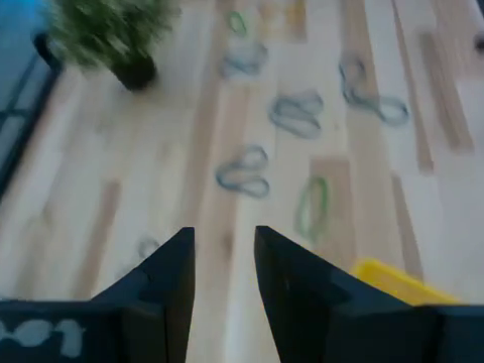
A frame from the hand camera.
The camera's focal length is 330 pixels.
1. How much should the hand move in the plane perpendicular to the gripper's axis to point right at the yellow bin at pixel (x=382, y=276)?
1: left by 15 cm, down by 12 cm 2: right by 15 cm, up by 12 cm 3: right by 15 cm, down by 12 cm 4: left by 15 cm, up by 12 cm
3
2. How much should the hand move in the plane perpendicular to the gripper's axis to point right at the potted plant?
1: right by 14 cm, up by 10 cm 2: left by 14 cm, down by 10 cm 3: left by 14 cm, up by 10 cm 4: right by 14 cm, down by 10 cm
3
3. Tell me whether the jaws would still fall short of the potted plant once pushed 20 cm along their axis.
1: Yes 2: No
1
